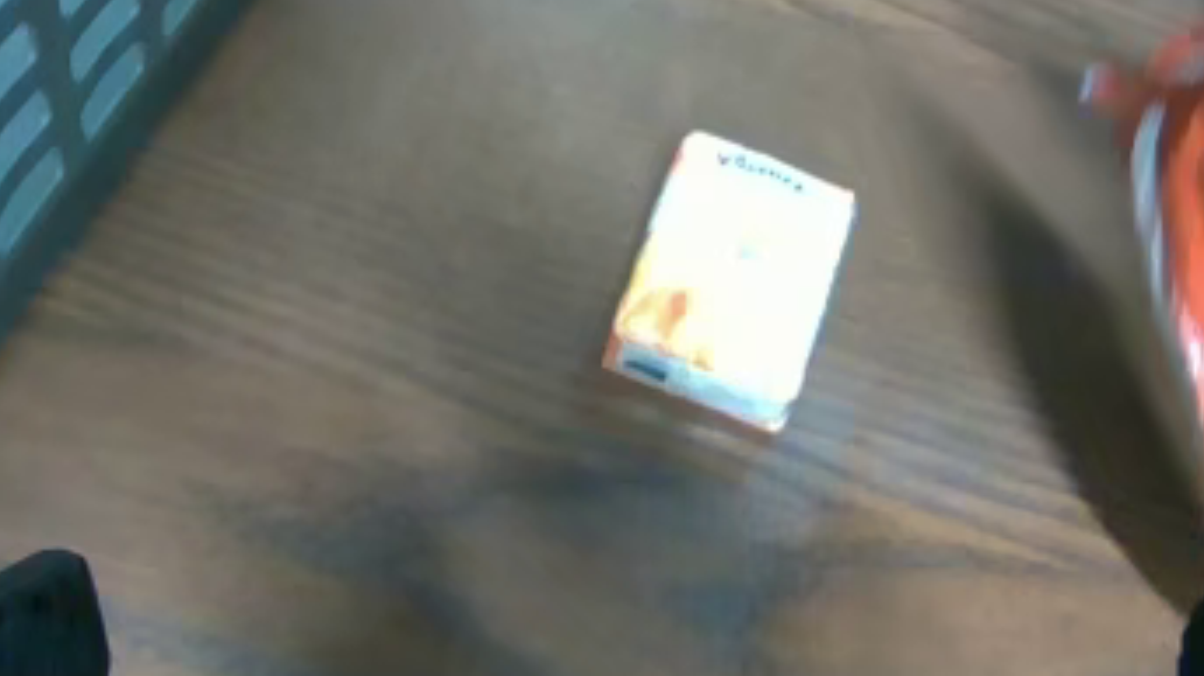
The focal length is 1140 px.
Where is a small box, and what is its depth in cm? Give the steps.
Location: (719, 316)
Endpoints: (691, 401), (775, 159)
Size in pixels = √((775 − 691)² + (401 − 159)²) = 256 px
True size ≈ 7.5 cm
Distance = focal length × true size / size in pixels = 1140 × 7.5 / 256 = 33.4 cm
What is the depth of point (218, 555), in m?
0.270
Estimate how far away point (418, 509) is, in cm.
28.5
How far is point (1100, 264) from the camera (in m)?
0.368
